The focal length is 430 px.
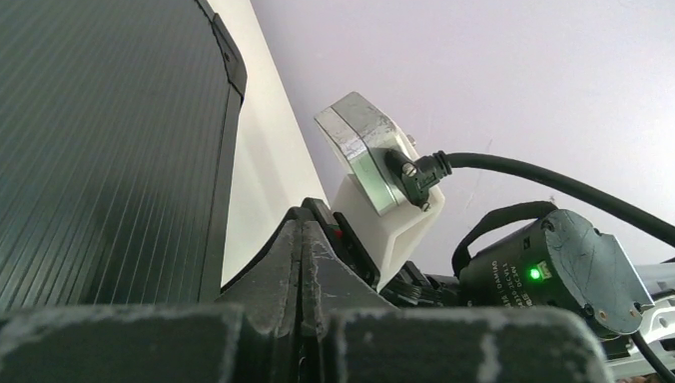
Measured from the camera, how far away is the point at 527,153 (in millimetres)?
787

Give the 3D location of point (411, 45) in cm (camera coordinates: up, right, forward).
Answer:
(26.1, 13.2, 77.1)

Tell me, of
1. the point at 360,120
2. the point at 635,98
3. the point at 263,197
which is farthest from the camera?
the point at 635,98

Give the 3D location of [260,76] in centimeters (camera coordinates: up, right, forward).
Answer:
(14.7, -10.0, 53.8)

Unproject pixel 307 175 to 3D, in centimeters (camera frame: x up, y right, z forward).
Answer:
(2.4, -4.6, 62.2)

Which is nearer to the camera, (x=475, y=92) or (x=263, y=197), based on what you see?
(x=263, y=197)

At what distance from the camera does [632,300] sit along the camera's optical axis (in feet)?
0.621

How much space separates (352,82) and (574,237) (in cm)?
64.8

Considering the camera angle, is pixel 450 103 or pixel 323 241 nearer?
pixel 323 241

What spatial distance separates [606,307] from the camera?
18.4cm

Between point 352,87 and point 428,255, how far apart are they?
0.354 meters

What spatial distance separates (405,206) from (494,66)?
67.0 cm

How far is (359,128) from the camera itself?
0.564 feet

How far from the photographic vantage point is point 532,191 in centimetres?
79.7

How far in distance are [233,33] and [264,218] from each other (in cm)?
22.3

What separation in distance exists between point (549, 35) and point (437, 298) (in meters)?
0.686

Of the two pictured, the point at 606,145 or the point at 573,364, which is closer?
the point at 573,364

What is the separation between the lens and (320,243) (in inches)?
4.64

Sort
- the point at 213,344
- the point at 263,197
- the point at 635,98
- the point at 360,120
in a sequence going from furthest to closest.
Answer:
the point at 635,98 → the point at 263,197 → the point at 360,120 → the point at 213,344

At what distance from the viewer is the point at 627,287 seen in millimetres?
191

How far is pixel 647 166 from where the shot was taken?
76.5 centimetres

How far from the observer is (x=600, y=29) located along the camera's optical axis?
28.60 inches

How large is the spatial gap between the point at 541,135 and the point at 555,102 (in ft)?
0.196
